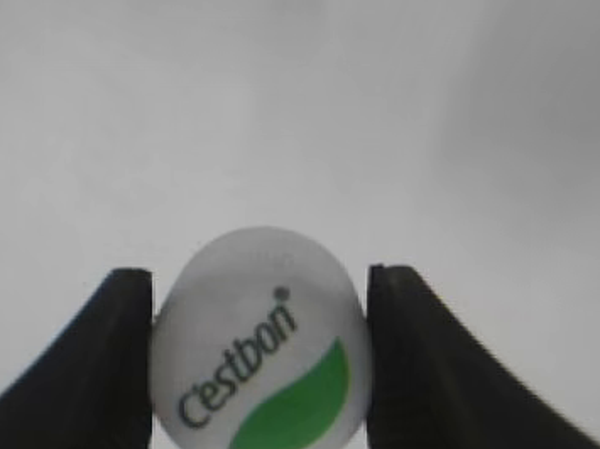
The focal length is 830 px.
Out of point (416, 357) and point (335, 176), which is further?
point (335, 176)

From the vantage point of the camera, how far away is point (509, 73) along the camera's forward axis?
0.501 ft

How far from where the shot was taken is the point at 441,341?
0.315 ft

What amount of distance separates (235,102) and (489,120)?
0.160 feet

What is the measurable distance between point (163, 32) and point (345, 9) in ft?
0.118

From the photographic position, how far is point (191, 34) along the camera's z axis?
158mm

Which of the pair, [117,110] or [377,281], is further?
[117,110]

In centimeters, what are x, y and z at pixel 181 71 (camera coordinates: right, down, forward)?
(-2.3, -3.0, 16.1)

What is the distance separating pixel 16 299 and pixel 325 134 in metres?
0.081

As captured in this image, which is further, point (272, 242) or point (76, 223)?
point (76, 223)

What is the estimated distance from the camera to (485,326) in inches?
6.84

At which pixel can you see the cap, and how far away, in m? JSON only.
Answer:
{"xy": [259, 353], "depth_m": 0.110}

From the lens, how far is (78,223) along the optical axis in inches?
6.99

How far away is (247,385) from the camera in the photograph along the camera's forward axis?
11.0cm

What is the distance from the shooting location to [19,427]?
80 millimetres

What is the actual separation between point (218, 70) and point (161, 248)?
0.137 ft

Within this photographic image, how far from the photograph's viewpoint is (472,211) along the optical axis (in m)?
0.164

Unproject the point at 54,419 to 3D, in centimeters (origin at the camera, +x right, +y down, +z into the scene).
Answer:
(-2.4, 1.9, 8.1)
